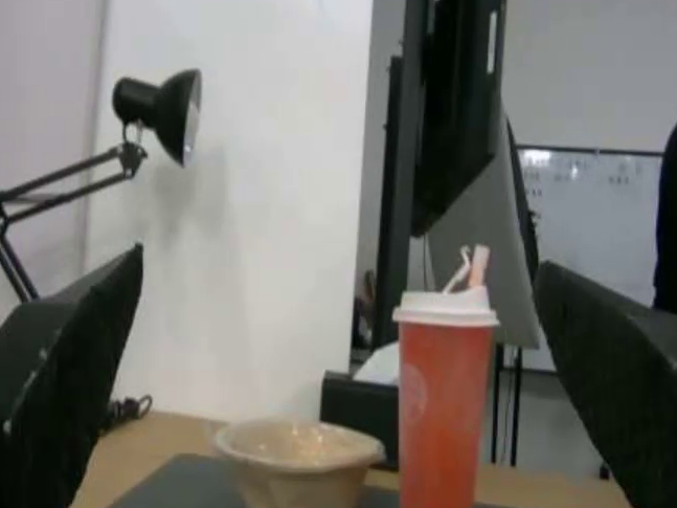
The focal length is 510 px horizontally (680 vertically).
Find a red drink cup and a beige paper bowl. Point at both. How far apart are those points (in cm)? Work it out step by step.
Red drink cup: pixel (442, 439), depth ≈ 42.3 cm
Beige paper bowl: pixel (300, 477), depth ≈ 45.2 cm
Difference across the image ≈ 12.1 cm
Depth difference = 45.2 − 42.3 = 2.9 cm
Total distance = √(difference across the image² + depth difference²) = √(12.1² + 2.9²) = 12.4 cm
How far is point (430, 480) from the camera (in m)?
0.426
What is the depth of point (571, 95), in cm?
307.6
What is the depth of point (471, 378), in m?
0.424
